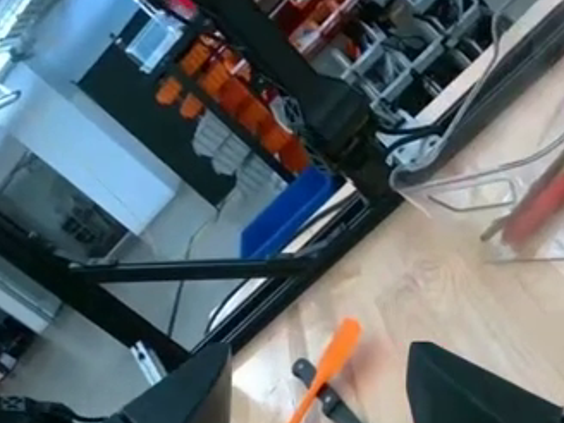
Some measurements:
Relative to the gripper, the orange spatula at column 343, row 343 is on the right.
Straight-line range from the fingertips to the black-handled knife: 39.5 cm.
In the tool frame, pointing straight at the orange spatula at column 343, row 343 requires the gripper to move down.
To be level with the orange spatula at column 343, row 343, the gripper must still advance 37.2 cm.
